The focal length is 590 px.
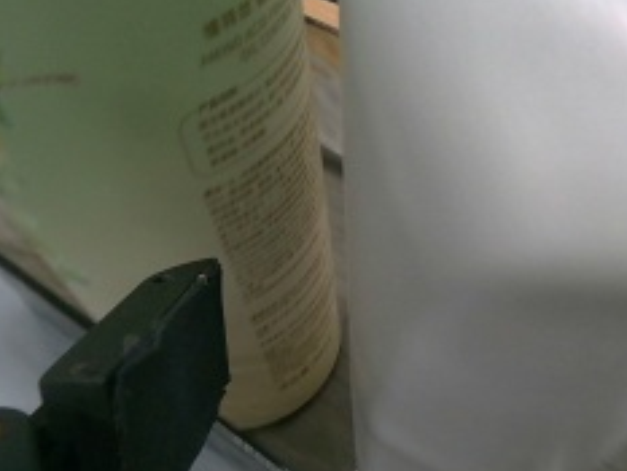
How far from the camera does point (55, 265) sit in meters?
0.15

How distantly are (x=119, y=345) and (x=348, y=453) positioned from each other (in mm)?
161

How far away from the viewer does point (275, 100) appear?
123 mm

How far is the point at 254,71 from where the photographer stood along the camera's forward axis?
11.2 cm

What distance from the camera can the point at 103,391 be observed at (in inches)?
2.61

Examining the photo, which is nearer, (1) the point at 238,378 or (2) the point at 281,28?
(2) the point at 281,28

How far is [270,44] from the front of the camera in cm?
11.3

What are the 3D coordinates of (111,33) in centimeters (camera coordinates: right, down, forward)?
(-2.9, -3.0, 9.2)

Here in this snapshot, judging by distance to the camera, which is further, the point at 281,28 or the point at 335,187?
the point at 335,187

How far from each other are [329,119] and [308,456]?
0.16 meters

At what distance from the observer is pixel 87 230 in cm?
12.8

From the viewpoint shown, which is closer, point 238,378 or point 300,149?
point 300,149

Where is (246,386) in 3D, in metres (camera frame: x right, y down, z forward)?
(-0.021, 0.048, 0.190)

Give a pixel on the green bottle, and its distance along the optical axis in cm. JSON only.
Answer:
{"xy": [92, 109], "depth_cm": 10.2}

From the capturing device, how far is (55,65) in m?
0.10

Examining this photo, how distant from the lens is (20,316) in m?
0.27

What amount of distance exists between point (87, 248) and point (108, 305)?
0.02 metres

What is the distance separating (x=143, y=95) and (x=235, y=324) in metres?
0.08
